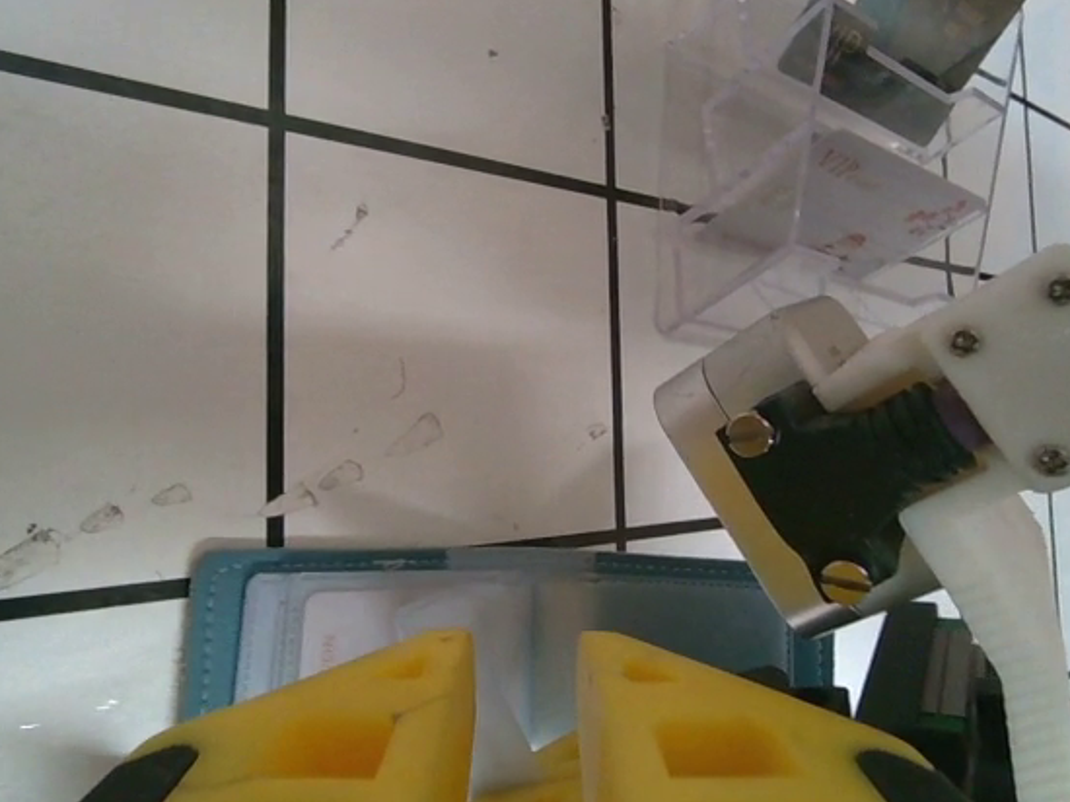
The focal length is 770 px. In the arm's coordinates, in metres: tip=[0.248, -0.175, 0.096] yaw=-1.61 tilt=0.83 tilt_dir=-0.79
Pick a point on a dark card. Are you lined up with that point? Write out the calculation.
Dark card: at (919, 2)
Where the gripper would land if lowered straight down: (277, 582)
Offset right in the picture ≈ 0.166 m
Offset up in the picture ≈ 0.162 m
Picture right, in the arm's axes = (cos(yaw), sin(yaw)) = (cos(-1.61), sin(-1.61)) = (-0.039, -0.999)
Picture up, in the arm's axes = (-sin(yaw), cos(yaw)) = (0.999, -0.039)
Move = offset right · picture right + offset up · picture up = 0.166 · (-0.039, -0.999) + 0.162 · (0.999, -0.039) = (0.155, -0.172) m
Target = tip + move = (0.248, -0.175) + (0.155, -0.172) = (0.403, -0.347) m
Length of the move = √(0.155² + (-0.172)²) = 0.232 m
Lined up (within 0.02 m)? 0.232 ≥ 0.02, so no
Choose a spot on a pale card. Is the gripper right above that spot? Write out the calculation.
Pale card: at (860, 197)
Where the gripper would land if lowered straight down: (277, 582)
Offset right in the picture ≈ 0.160 m
Offset up in the picture ≈ 0.105 m
Picture right, in the arm's axes = (cos(yaw), sin(yaw)) = (cos(-1.61), sin(-1.61)) = (-0.039, -0.999)
Picture up, in the arm's axes = (-sin(yaw), cos(yaw)) = (0.999, -0.039)
Move = offset right · picture right + offset up · picture up = 0.160 · (-0.039, -0.999) + 0.105 · (0.999, -0.039) = (0.099, -0.164) m
Target = tip + move = (0.248, -0.175) + (0.099, -0.164) = (0.347, -0.339) m
Length of the move = √(0.099² + (-0.164)²) = 0.192 m
Lined up (within 0.02 m)? 0.192 ≥ 0.02, so no
